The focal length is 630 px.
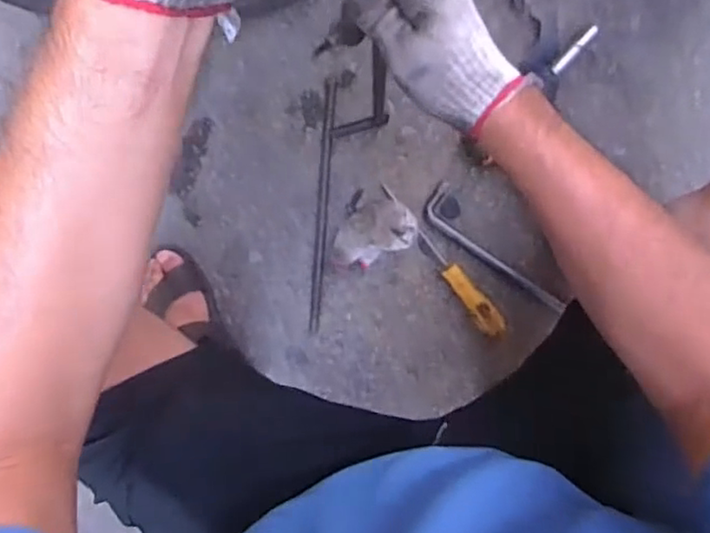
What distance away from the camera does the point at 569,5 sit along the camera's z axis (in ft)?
2.616

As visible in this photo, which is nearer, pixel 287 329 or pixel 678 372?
pixel 678 372

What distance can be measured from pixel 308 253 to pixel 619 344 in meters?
0.533

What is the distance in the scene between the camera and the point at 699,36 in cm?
78.8

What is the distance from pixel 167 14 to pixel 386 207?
61.0 centimetres

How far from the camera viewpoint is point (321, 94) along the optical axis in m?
0.841

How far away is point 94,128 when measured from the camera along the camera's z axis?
0.233 metres

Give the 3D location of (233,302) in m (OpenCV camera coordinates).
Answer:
(-0.172, 0.051, 0.900)

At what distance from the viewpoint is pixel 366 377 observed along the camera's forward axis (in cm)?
88.7

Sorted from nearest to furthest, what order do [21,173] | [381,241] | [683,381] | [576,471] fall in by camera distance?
[21,173]
[683,381]
[576,471]
[381,241]

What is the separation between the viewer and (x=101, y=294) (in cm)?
27.9

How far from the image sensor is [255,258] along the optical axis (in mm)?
890

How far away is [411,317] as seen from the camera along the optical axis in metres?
0.870

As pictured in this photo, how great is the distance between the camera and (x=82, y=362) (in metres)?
0.296

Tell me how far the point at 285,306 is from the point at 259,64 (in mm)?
331

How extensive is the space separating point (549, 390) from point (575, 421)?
0.036 meters

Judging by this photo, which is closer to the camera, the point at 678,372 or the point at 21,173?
the point at 21,173

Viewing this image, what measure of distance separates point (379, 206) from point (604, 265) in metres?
0.463

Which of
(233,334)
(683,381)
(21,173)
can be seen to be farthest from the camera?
(233,334)

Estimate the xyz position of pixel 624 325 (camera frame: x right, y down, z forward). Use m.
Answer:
(0.167, 0.036, 0.387)

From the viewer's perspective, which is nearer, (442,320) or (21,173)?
(21,173)

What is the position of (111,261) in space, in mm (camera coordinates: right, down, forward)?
(-103, -2, 271)

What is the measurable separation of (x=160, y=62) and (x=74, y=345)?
13.3 cm
